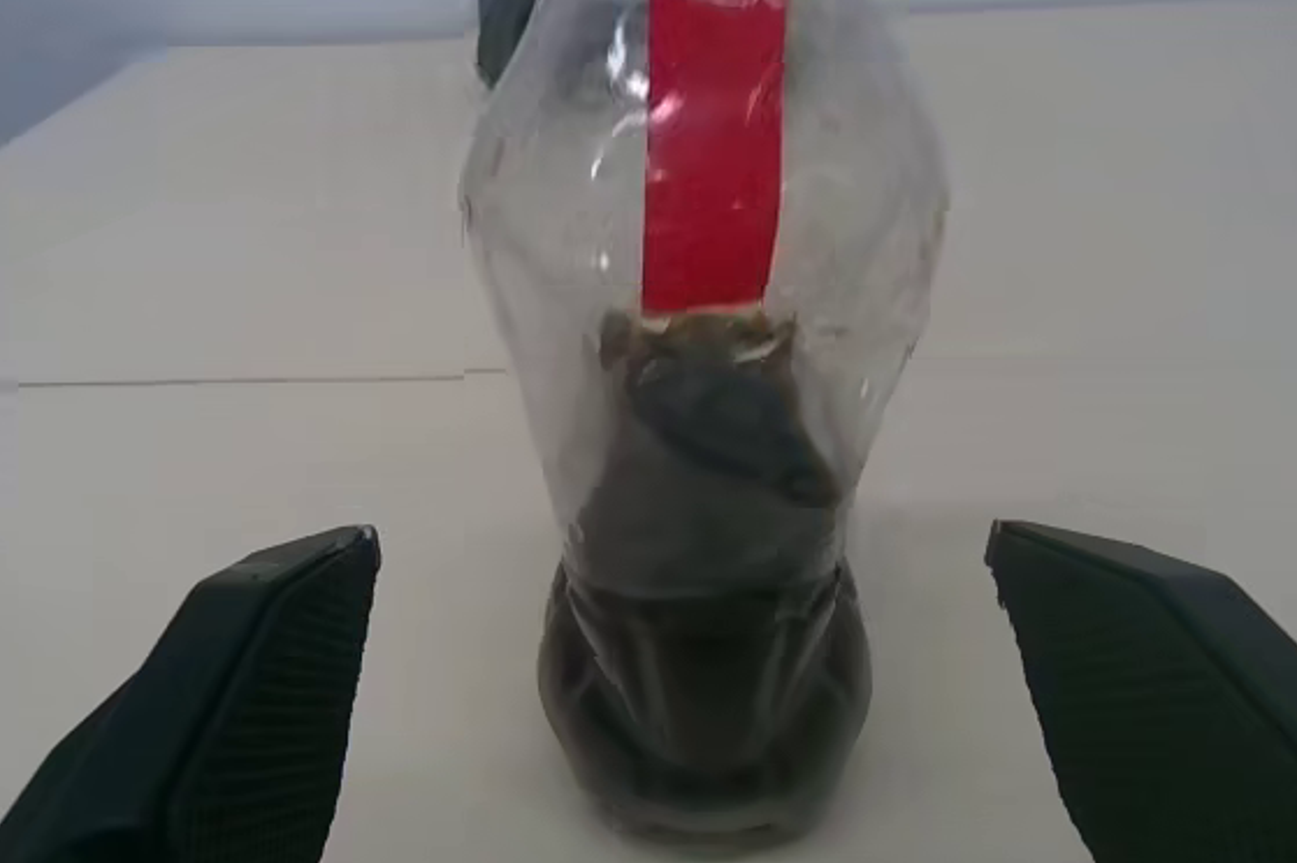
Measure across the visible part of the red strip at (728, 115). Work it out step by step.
Real size ≈ 1.2 cm
Opposite edges: (648, 114), (782, 117)
Size in the image = √((782 - 648)² + (117 - 114)²) = 134 px
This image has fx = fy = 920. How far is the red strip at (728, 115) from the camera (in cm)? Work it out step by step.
Depth = focal length × real size / size in the image = 920 × 1.2 / 134 = 8.2 cm
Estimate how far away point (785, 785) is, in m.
0.14
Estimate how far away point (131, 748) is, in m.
0.06
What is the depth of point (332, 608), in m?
0.09
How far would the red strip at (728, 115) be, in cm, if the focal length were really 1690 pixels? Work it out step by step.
Depth = focal length × real size / size in the image = 1690 × 1.2 / 134 = 15.1 cm
